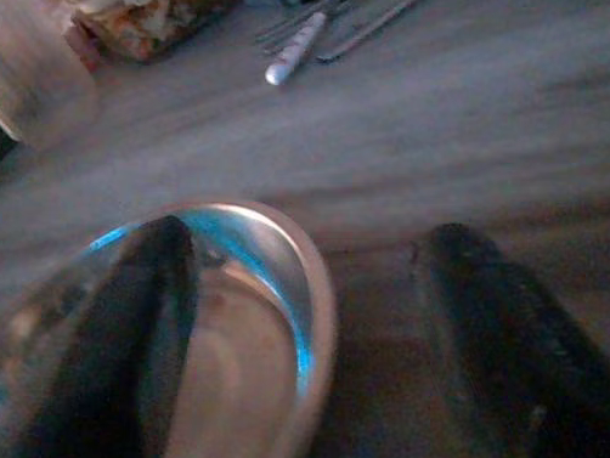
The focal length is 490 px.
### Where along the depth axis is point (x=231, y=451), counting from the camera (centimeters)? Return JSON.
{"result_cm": 12.9}

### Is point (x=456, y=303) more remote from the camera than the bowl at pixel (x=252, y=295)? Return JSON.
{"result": false}

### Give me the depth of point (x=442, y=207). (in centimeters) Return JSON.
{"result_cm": 16.3}

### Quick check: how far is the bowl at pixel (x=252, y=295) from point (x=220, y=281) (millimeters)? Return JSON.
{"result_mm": 16}

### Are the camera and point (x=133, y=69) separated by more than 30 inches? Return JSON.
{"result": false}

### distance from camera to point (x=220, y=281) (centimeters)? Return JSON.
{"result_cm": 17.2}

